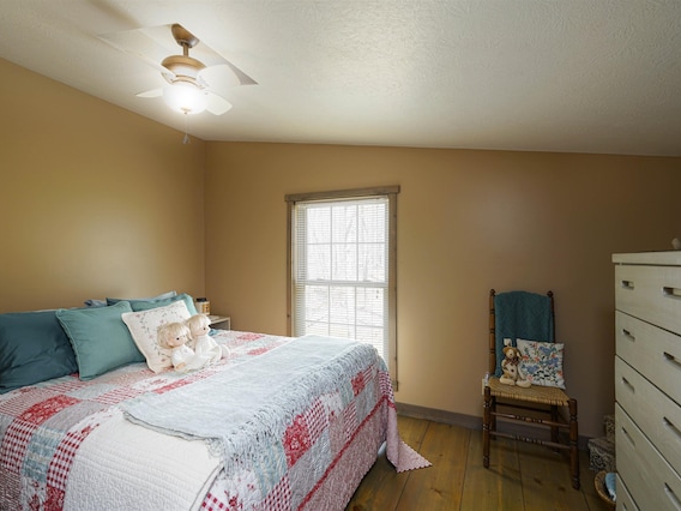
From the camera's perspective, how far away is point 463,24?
50.0 inches

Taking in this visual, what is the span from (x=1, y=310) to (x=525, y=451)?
3.69 meters

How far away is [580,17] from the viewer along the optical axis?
1.15 m

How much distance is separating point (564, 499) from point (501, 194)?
206cm

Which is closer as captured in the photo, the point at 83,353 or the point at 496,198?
the point at 83,353

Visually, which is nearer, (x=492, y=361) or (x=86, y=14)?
(x=86, y=14)

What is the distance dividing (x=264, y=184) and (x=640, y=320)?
321 centimetres

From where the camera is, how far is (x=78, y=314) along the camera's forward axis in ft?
6.79

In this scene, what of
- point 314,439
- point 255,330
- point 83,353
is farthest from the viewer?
point 255,330

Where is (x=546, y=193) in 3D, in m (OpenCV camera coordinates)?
(1.58, -0.47, 2.75)

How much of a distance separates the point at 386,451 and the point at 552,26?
2.45 metres

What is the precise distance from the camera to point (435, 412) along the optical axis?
3.08 metres

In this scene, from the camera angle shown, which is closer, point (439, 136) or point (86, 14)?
point (86, 14)

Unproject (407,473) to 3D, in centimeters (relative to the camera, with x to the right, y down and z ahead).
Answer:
(43, 142, 233)

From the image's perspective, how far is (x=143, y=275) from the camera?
3.27m

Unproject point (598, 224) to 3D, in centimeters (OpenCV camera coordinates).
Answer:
(189, -22, 262)

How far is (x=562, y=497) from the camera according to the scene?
2123 millimetres

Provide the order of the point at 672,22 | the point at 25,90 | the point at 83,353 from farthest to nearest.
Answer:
1. the point at 25,90
2. the point at 83,353
3. the point at 672,22

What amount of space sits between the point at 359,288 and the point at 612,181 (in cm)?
214

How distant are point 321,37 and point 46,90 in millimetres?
2209

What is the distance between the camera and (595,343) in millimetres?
2630

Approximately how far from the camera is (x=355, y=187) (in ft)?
11.0

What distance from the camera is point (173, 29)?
1675mm
